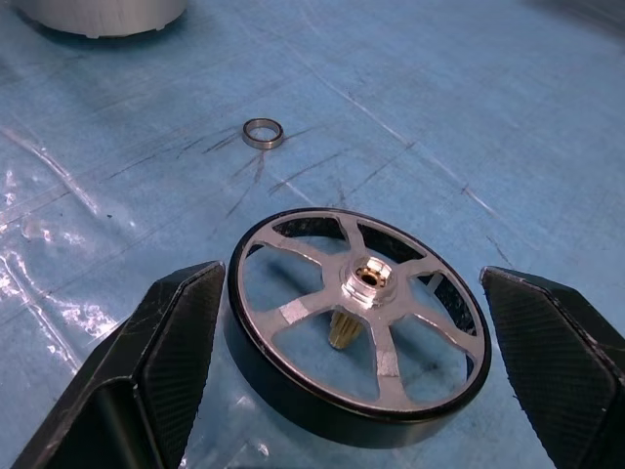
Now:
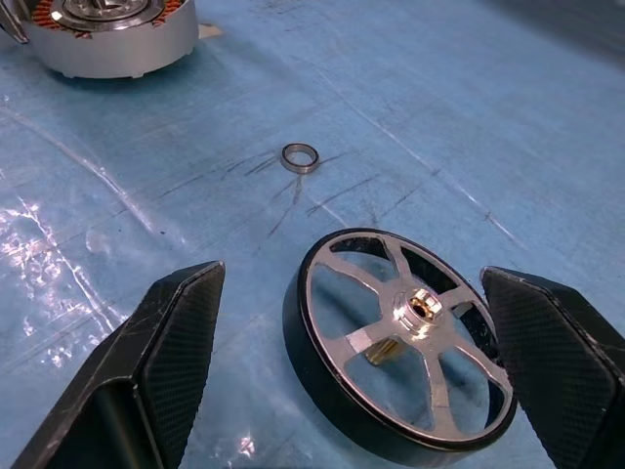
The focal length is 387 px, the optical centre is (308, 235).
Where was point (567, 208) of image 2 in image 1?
[550, 180]
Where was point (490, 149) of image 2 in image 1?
[469, 121]
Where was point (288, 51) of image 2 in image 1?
[254, 23]
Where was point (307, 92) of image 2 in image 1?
[273, 65]
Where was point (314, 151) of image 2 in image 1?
[279, 126]
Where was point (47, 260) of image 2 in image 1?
out of view
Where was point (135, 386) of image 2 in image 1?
on the gripper
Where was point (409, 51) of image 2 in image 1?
[384, 21]
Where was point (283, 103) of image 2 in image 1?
[247, 76]
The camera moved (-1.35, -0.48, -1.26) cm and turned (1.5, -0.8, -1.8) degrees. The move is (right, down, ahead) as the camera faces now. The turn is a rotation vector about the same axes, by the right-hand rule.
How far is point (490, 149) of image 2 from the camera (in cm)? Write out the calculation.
Same point in image 1: (469, 121)
Lens distortion: small
Corrected for the turn = (469, 121) rotated by (-1.5, 0.8, 1.8) degrees = (478, 136)
Shift in y = 136 - 149 = -13 px
Pixels from centre = 136 - 235 = -99 px
Depth = (focal length × move down - pixels from centre × move ahead) / shift = (387 × (-0.48) - (-99) × (-1.26)) / (-13) = (-185.76 - 124.74) / (-13) = -310.5 / (-13) = 23.9 cm
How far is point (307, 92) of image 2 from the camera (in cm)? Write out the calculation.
Same point in image 1: (273, 65)
Lens distortion: small
Corrected for the turn = (273, 65) rotated by (-1.5, 0.8, 1.8) degrees = (284, 76)
Shift in x = 284 - 307 = -23 px
Pixels from centre = 284 - 308 = -24 px
Depth = (focal length × move right - pixels from centre × move ahead) / shift = (387 × (-1.35) - (-24) × (-1.26)) / (-23) = (-522.45 - 30.24) / (-23) = -552.69 / (-23) = 24.0 cm
